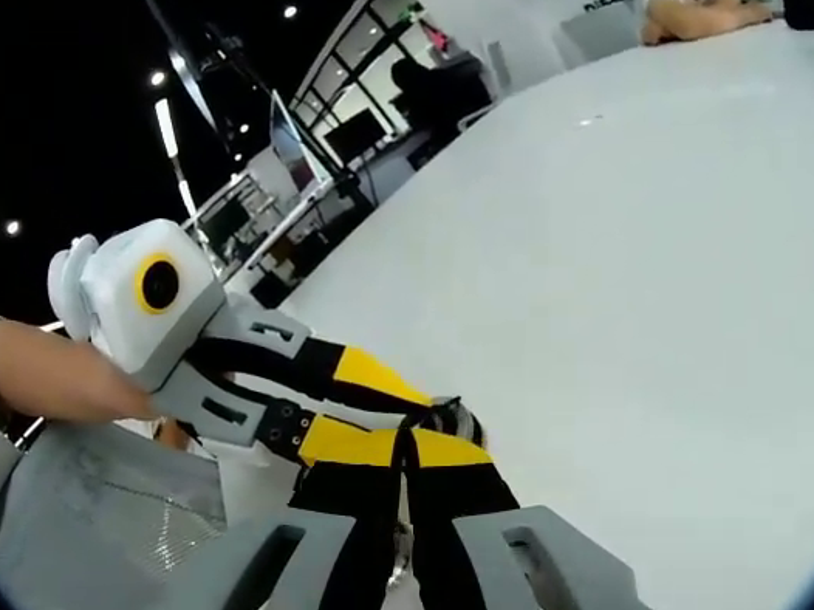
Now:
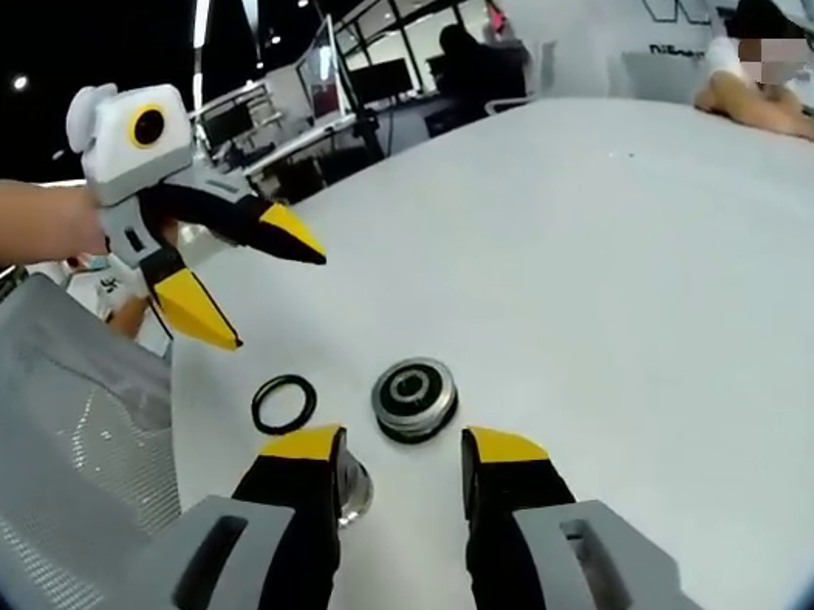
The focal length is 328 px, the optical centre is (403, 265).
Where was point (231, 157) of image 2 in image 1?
[239, 252]
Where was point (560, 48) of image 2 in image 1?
[505, 44]
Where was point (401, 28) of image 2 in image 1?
[356, 80]
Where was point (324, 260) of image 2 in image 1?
moved
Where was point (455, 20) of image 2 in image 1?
[402, 55]
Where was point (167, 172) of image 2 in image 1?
moved
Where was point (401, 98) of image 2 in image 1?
[379, 146]
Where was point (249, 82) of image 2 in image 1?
[234, 176]
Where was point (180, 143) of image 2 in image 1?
moved
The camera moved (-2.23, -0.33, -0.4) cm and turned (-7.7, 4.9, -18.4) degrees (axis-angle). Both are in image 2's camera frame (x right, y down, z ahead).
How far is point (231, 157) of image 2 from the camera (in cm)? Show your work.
Same point in image 1: (239, 252)
Lens distortion: too large to triangulate
Depth ≈ 309.7 cm
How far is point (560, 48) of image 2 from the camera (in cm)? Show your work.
Same point in image 1: (505, 44)
Lens distortion: too large to triangulate
Depth ≈ 166.2 cm
